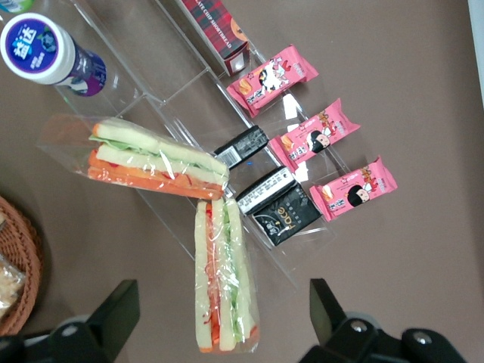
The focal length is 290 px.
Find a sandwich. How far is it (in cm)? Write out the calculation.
Position in the image: (134, 158)
Edge pixels: (152, 189), (163, 137)
Span in the image = sqrt((163 - 152)**2 + (189 - 137)**2) = 53 px
Physical span ~ 4.9 cm
Distance from the camera = focal length * physical span / span in the image = 290 * 4.9 / 53 = 26.8 cm
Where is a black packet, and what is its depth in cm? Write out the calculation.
Position in the image: (252, 140)
Edge pixels: (235, 137), (248, 157)
Span in the image = sqrt((248 - 235)**2 + (157 - 137)**2) = 24 px
Physical span ~ 2.7 cm
Distance from the camera = focal length * physical span / span in the image = 290 * 2.7 / 24 = 32.6 cm
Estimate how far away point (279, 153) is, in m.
0.428
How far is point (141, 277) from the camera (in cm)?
49.5
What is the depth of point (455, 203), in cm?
48.9
